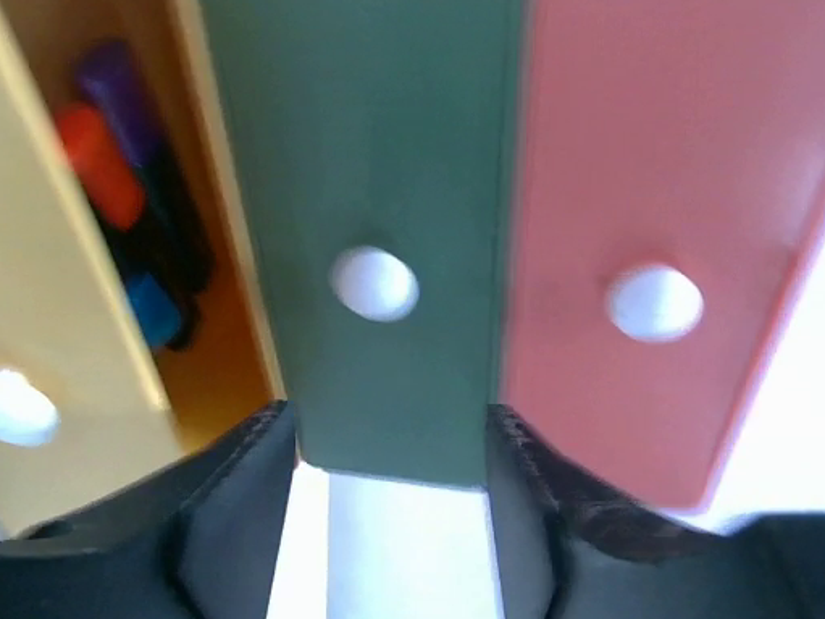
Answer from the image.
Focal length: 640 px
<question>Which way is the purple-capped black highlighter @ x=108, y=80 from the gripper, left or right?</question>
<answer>Left</answer>
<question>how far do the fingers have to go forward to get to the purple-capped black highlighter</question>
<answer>4.3 in</answer>
